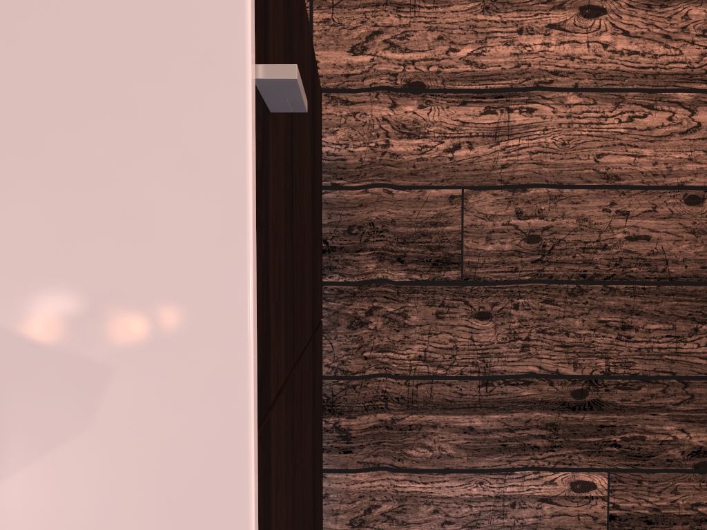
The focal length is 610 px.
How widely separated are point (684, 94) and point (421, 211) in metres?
0.58

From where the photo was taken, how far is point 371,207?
1226 millimetres

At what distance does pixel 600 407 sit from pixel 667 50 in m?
0.73

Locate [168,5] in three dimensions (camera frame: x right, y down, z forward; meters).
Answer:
(-0.09, -0.14, 0.29)

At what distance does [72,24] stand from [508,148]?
1.04m

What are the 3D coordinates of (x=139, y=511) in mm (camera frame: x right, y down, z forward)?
(-106, 110, 304)

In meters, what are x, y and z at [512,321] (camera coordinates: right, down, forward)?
(0.32, 0.06, 1.24)

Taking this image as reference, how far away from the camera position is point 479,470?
1262mm

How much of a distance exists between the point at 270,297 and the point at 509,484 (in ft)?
3.42

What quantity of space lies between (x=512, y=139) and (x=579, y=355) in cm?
46

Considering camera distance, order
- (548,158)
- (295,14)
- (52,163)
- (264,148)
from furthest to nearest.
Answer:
(548,158) > (295,14) > (264,148) > (52,163)

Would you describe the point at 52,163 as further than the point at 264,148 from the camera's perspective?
No

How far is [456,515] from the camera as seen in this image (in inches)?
50.1

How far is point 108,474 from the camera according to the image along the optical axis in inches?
11.9

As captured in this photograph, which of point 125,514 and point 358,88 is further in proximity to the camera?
point 358,88

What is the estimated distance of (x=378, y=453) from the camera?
49.5 inches

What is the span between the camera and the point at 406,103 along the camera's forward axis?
1.23m

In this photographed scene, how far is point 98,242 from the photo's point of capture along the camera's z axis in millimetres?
294

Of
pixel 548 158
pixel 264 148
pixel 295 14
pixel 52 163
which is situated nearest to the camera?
pixel 52 163

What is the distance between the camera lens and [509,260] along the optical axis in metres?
1.23

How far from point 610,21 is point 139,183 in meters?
1.22

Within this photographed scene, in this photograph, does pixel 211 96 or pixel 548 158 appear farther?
pixel 548 158

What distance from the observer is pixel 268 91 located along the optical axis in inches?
13.1
